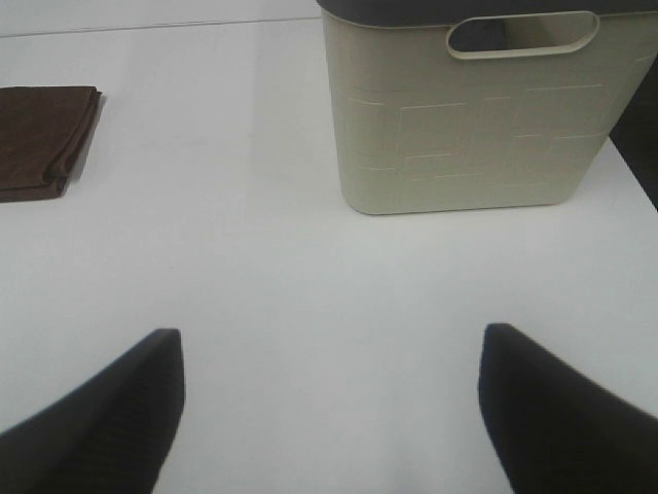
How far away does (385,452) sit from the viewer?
0.335 meters

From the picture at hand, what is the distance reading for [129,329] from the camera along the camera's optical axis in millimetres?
398

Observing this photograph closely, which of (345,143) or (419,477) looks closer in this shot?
(419,477)

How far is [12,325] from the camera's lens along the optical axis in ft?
1.322

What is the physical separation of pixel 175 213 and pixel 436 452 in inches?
11.78

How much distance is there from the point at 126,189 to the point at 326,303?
0.233 meters

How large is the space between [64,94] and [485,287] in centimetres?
48.5

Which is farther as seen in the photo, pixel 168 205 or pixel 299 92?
pixel 299 92

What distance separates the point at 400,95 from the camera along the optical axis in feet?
1.128

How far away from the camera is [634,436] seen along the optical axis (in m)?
0.073

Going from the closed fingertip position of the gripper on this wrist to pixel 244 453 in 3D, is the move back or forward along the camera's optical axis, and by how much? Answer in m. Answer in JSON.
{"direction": "forward", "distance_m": 0.217}

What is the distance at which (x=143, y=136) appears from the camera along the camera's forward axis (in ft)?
1.798

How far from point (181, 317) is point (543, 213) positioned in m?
0.322

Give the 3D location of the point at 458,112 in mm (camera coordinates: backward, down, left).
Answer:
(-360, -81, -90)

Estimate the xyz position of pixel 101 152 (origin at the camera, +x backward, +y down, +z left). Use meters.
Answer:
(-0.533, -0.079, 0.234)

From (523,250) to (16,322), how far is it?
0.412 meters

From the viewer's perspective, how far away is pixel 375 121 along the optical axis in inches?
14.33

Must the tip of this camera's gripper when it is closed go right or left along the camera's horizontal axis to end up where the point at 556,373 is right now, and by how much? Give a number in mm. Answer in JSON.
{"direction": "right", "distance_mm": 41}

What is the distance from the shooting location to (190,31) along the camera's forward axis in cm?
68.1

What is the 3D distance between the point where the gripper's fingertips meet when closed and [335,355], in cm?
26.6

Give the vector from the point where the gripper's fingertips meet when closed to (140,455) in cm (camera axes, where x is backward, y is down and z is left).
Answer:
(2.6, 1.0, 3.5)

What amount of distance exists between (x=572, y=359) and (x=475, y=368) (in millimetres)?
70

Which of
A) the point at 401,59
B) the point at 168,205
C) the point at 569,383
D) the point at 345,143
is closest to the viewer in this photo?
the point at 569,383

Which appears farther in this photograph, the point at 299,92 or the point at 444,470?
the point at 299,92

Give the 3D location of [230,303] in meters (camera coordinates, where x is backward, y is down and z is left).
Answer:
(-0.410, 0.059, 0.078)

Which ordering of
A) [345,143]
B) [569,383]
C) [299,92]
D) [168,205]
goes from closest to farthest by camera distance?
[569,383], [345,143], [168,205], [299,92]

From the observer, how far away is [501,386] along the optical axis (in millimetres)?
109
